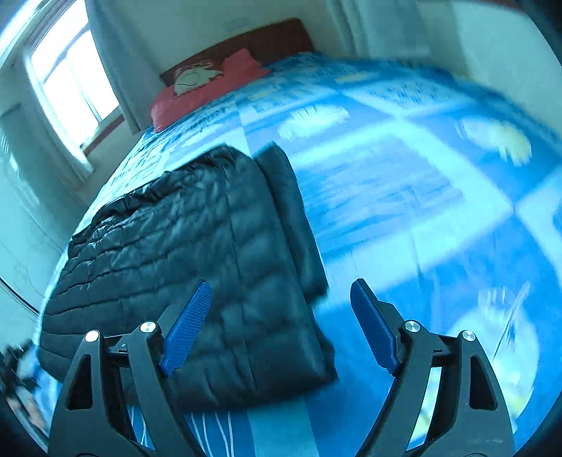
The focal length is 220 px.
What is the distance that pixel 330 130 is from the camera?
1.029 ft

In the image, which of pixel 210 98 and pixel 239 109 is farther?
pixel 210 98

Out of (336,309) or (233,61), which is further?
(233,61)

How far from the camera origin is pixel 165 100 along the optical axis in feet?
3.643

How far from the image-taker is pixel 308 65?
3.039 ft

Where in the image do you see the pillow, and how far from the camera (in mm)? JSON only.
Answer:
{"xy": [211, 88], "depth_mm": 1058}

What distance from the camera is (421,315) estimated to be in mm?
117

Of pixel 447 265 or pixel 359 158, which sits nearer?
pixel 447 265

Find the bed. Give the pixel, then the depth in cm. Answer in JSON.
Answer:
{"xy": [404, 197], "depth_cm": 18.3}

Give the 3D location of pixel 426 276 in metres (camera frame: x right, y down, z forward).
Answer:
(0.108, 0.036, 0.132)

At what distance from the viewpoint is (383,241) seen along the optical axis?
6.50 inches

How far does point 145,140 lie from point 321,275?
4.885ft

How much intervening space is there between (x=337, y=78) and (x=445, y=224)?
23.79 inches

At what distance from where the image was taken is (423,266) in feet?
0.452

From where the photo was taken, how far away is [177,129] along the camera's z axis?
85.4 centimetres

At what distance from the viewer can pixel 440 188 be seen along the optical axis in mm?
171

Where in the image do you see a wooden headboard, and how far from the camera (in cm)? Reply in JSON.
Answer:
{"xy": [253, 42], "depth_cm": 116.0}

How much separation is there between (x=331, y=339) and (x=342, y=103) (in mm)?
421

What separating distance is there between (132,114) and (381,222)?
190.1 centimetres

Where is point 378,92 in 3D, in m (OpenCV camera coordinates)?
(0.209, -0.290, 0.369)
